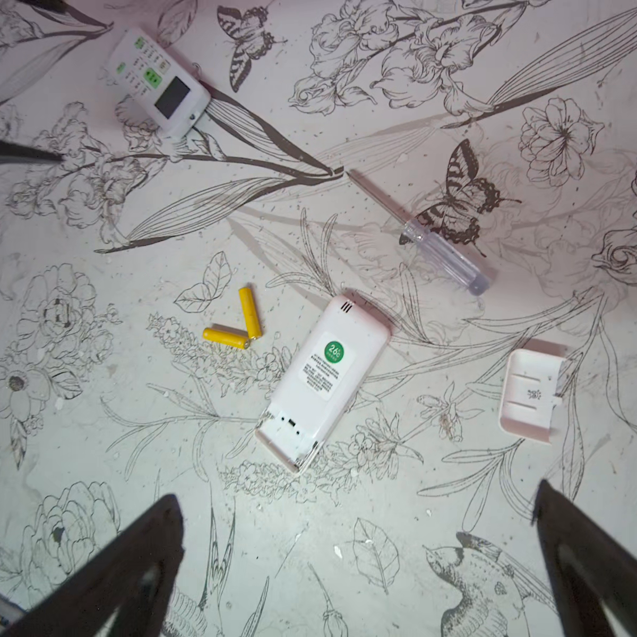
Q1. From the wrist camera, does the round green sticker near column 335, row 351 show up left or right of the gripper?
A1. Left.

Q2. Is the face-down white remote near column 326, row 380 right of the gripper or left of it?
A2. Left.

Q3. Tell me the distance from the viewpoint to the round green sticker near column 335, row 351.
A3. 273 mm.

Q4. Approach-axis distance from fingertips to the face-down white remote near column 326, row 380, please.
A4. 159 mm.

